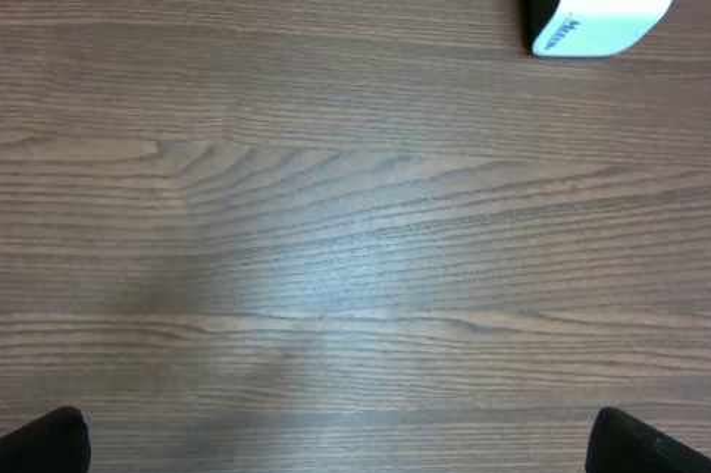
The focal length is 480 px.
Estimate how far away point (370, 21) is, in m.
0.369
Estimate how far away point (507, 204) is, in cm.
37.2
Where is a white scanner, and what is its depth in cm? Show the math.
Position in the image: (583, 28)
Edges: (532, 28), (650, 28)
Size in the image = 650 - 532 = 118 px
True size ~ 8.6 cm
Depth = focal length * true size / size in the image = 480 * 8.6 / 118 = 35.0 cm
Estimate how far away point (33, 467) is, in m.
0.077
